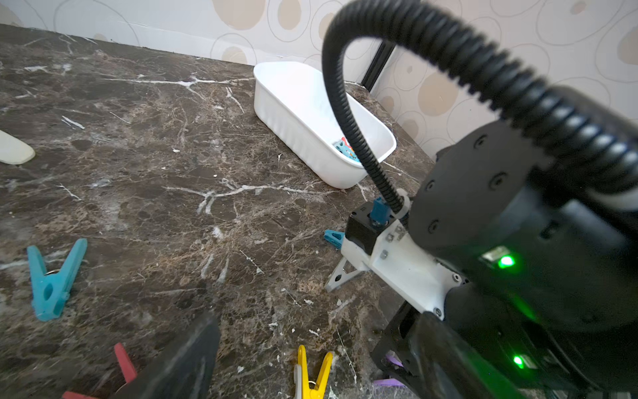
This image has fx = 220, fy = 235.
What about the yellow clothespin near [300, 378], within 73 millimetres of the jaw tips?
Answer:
no
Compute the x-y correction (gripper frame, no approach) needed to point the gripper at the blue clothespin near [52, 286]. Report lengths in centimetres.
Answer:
The alignment correction needed for the blue clothespin near [52, 286] in the gripper's frame is 18.8 centimetres to the left and 3.6 centimetres down.
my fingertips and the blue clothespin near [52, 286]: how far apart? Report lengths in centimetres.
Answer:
19.9 centimetres, roughly.
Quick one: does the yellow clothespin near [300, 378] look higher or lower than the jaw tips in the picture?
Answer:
In the picture, the yellow clothespin near [300, 378] appears lower than the jaw tips.
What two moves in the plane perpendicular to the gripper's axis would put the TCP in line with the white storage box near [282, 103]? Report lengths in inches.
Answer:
Go 1.9 inches to the left and 2.2 inches up.
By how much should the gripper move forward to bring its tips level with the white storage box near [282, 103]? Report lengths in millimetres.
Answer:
281 millimetres.
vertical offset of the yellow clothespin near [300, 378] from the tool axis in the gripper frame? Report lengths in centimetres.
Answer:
The gripper's vertical error to the yellow clothespin near [300, 378], expressed in its own frame, is 11.7 centimetres down.
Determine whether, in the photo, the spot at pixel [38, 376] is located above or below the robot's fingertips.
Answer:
The spot at pixel [38, 376] appears below the robot's fingertips in the photo.
